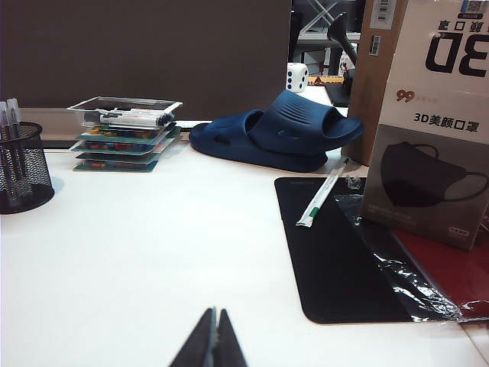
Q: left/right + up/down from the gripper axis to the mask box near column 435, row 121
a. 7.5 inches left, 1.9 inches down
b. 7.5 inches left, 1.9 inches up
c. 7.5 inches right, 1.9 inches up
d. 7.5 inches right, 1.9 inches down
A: d
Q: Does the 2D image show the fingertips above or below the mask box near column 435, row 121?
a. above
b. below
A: b
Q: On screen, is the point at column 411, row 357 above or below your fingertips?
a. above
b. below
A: b
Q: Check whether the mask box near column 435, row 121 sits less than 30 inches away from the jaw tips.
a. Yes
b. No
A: a
